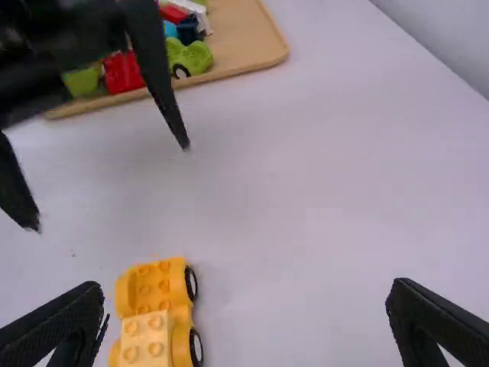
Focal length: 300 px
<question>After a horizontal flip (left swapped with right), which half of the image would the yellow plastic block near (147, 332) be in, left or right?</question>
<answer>right</answer>
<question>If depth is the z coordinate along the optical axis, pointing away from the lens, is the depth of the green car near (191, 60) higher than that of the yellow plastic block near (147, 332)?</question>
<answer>yes</answer>
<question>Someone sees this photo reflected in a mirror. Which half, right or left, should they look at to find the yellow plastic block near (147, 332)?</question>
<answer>right</answer>
